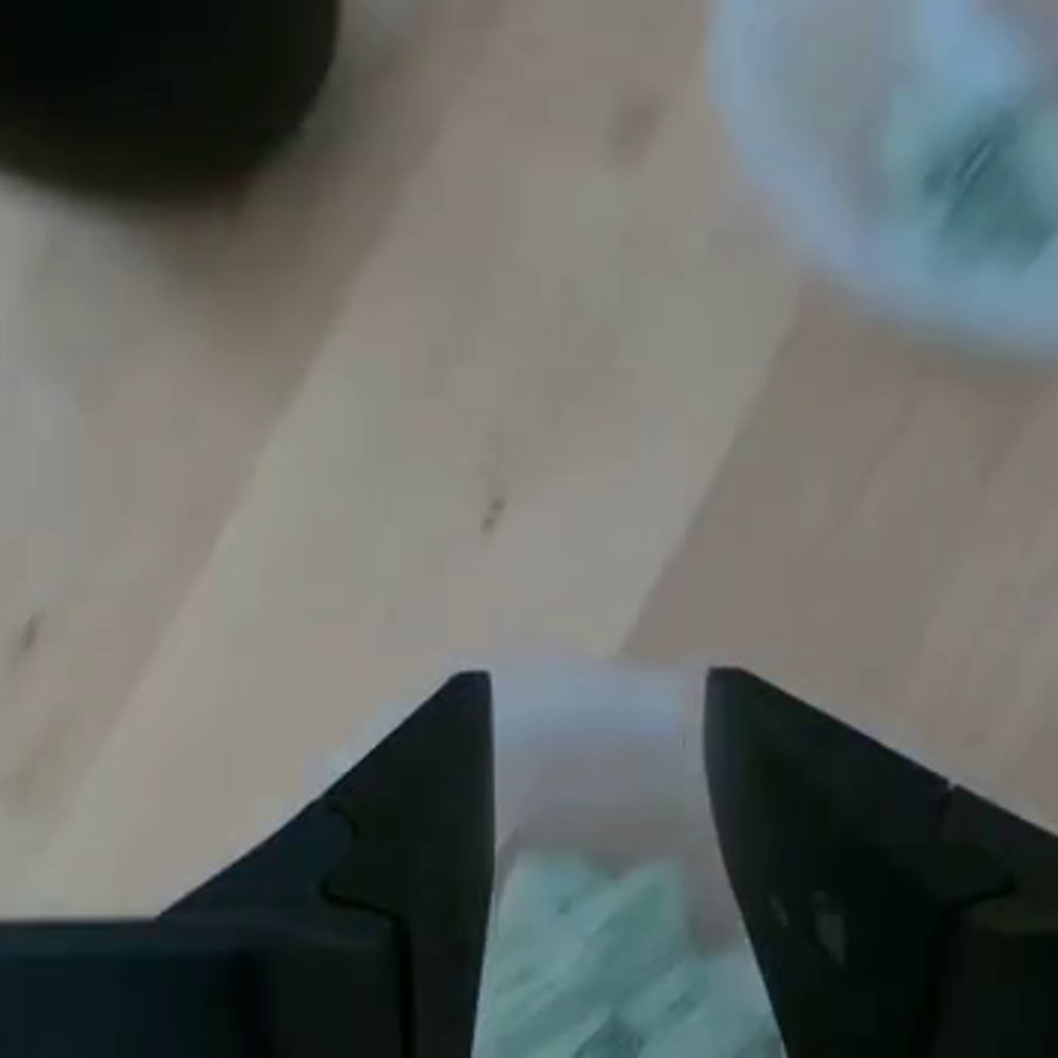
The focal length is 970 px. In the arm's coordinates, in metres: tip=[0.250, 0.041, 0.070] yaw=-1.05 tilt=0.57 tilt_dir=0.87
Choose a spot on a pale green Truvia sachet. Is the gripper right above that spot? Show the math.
Pale green Truvia sachet: at (603, 987)
Going straight down, the gripper lands at: (645, 703)
Error right in the image ~ -0.009 m
Error up in the image ~ -0.051 m
Image right, in the arm's axes = (cos(yaw), sin(yaw)) = (cos(-1.05), sin(-1.05)) = (0.498, -0.867)
Image up, in the arm's axes = (-sin(yaw), cos(yaw)) = (0.867, 0.498)
Move = error right * image right + error up * image up = -0.009 * (0.498, -0.867) + (-0.051) * (0.867, 0.498) = (-0.049, -0.018) m
Goal = tip + move = (0.250, 0.041) + (-0.049, -0.018) = (0.201, 0.023) m
Distance to move = sqrt((-0.049)**2 + (-0.018)**2) = 0.052 m
Lined up (within 0.02 m)? 0.052 >= 0.02, so no
